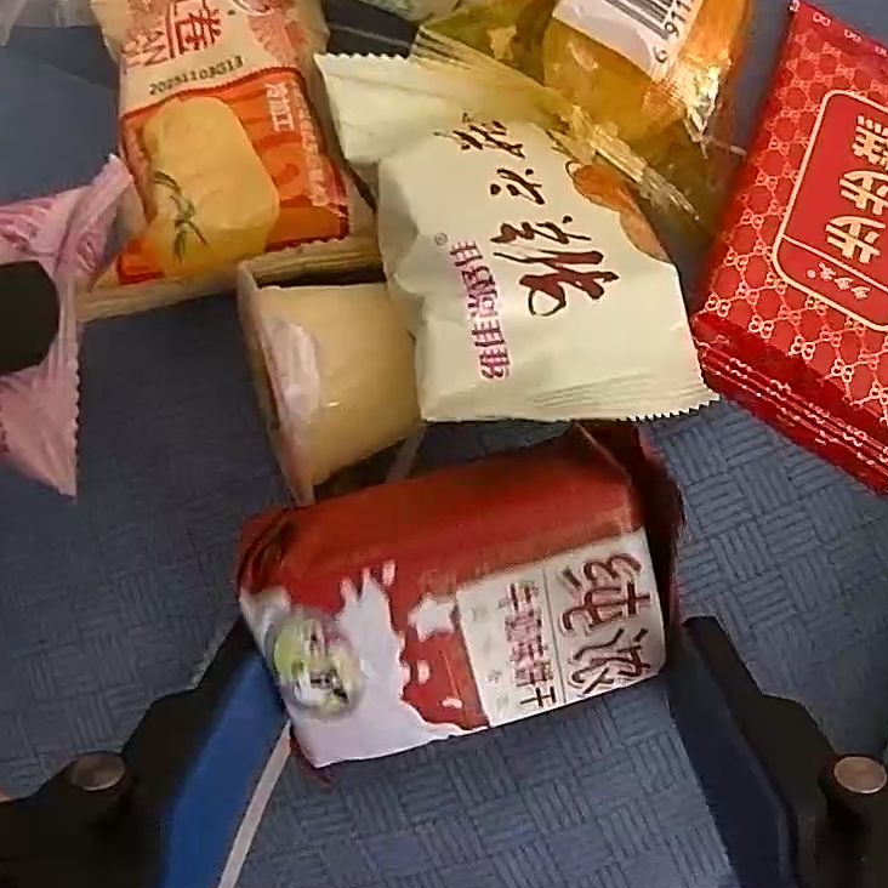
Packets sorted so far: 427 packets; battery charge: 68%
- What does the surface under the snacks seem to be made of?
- Blue woven-textured fabric or vinyl
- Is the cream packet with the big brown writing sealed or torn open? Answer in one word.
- Sealed
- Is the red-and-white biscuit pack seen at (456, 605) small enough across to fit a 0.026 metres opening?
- no
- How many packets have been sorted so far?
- So far, 427 packets have been sorted.
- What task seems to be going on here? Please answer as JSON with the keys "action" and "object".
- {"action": "gripping", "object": "red and white snack packet"}
